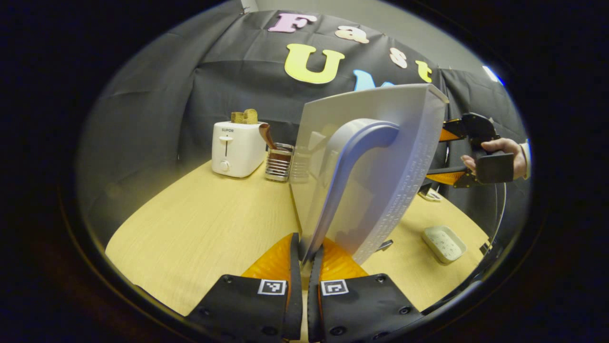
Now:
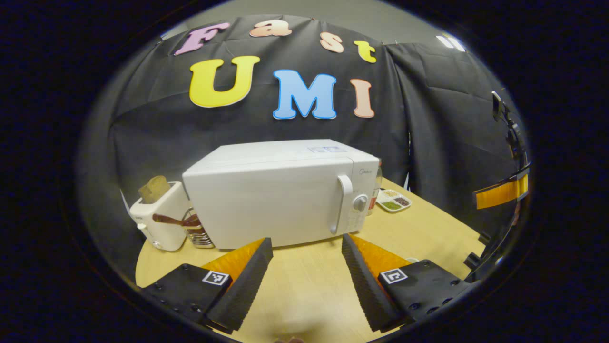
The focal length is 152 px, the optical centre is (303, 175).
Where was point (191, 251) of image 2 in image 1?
[258, 182]
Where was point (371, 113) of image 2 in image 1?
hidden
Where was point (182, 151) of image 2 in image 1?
[262, 108]
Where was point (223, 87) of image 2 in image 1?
[314, 69]
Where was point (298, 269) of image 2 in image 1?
hidden
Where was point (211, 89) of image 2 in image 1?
[303, 67]
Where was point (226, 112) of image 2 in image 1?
[310, 88]
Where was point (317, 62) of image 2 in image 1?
[386, 71]
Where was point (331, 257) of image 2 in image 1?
hidden
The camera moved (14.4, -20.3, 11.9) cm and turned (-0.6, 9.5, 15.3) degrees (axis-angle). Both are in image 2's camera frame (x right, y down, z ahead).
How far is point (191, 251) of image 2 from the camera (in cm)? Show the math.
Same point in image 1: (258, 182)
Lens distortion: too large to triangulate
Estimated depth ≈ 30.8 cm
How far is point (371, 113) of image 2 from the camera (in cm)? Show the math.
Same point in image 1: hidden, so can't triangulate
Estimated depth ≈ 89.9 cm
